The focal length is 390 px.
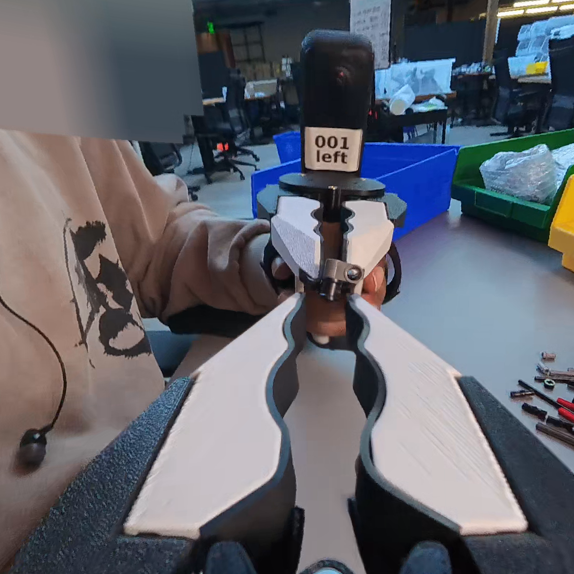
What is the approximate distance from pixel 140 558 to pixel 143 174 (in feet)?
1.364

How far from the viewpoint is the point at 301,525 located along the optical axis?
20.5 cm

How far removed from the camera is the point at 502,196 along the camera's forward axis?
54.6 centimetres

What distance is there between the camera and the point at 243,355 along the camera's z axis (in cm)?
10.3

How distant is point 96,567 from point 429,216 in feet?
2.163

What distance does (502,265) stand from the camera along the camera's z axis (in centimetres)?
46.7

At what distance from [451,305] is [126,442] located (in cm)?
38.3

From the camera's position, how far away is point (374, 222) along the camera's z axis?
209 millimetres

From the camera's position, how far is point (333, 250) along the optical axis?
0.266m

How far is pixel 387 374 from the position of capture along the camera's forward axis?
0.300 ft

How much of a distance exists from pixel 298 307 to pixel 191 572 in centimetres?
7.8

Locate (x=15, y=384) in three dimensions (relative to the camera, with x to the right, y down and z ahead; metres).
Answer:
(-0.149, 0.057, 0.234)

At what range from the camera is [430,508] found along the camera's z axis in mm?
59

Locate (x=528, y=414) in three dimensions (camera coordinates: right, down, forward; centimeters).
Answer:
(17.3, 9.0, 25.0)

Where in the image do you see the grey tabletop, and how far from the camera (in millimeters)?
(471, 325), 360 millimeters
